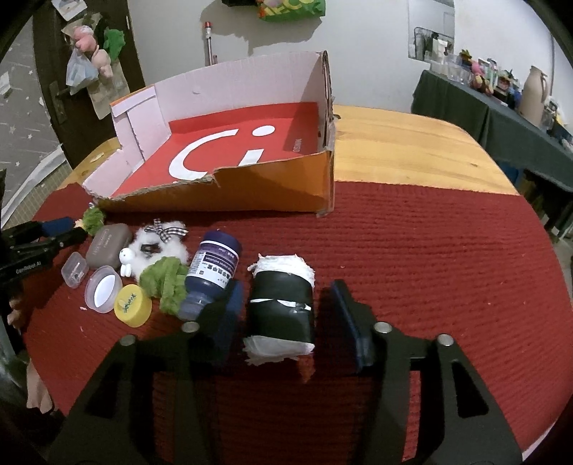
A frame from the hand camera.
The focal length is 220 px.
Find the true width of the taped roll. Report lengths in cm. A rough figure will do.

3

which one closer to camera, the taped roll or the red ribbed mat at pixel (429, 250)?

taped roll

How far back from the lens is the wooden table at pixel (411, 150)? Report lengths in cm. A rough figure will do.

24

